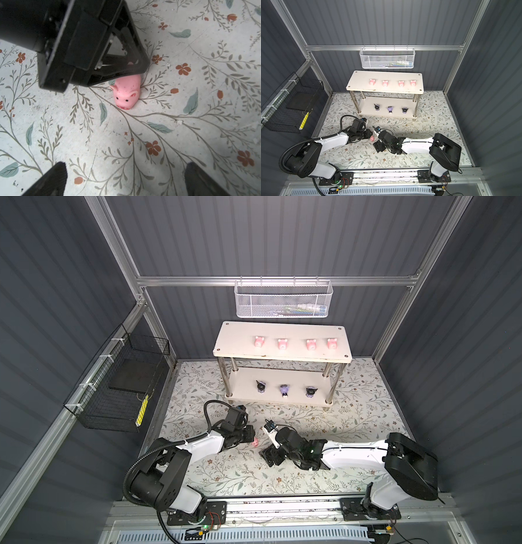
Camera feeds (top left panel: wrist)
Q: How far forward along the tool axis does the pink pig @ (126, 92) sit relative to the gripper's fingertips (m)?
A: 0.073 m
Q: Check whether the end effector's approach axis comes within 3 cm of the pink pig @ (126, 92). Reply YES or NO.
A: YES
